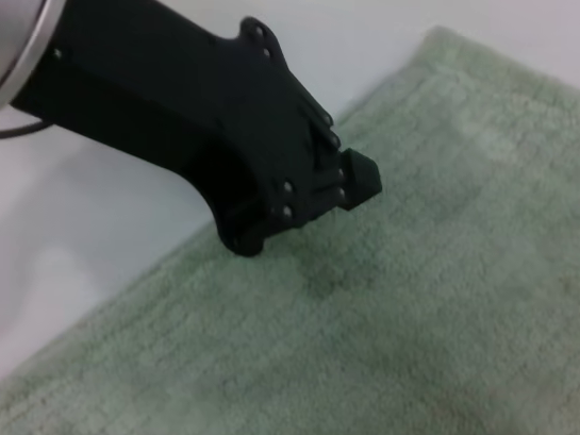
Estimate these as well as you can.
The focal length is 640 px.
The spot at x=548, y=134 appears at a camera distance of 30 centimeters.
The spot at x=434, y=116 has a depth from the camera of 31 centimeters.
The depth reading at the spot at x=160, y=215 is 31 centimeters.
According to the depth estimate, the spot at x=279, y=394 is 25 centimeters from the camera.
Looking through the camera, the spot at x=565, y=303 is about 25 centimeters away.
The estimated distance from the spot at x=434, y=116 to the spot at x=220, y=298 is 14 centimeters.
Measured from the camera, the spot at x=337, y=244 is 28 centimeters away.
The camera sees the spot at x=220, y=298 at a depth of 28 centimeters.
